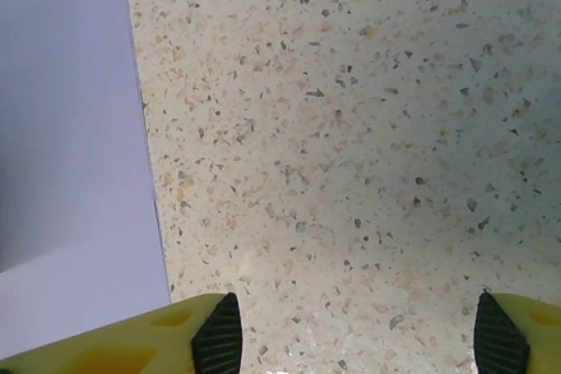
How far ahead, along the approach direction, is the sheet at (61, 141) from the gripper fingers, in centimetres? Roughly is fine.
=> 9
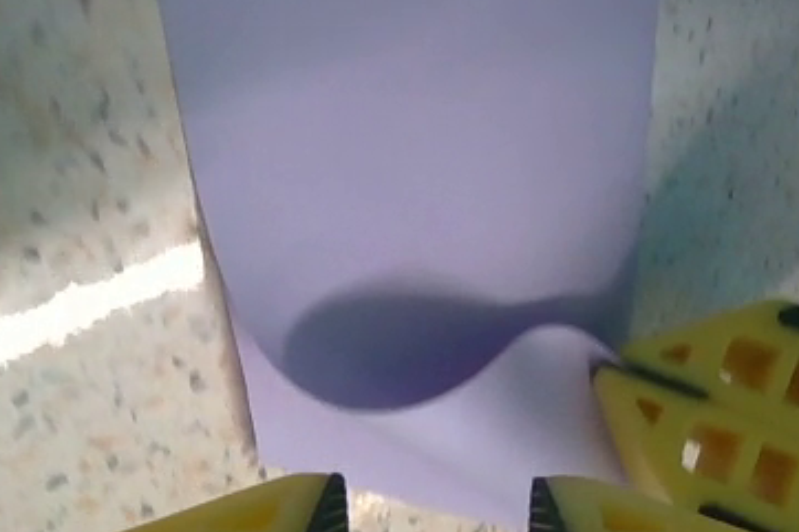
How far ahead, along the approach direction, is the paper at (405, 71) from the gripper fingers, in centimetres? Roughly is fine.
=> 7
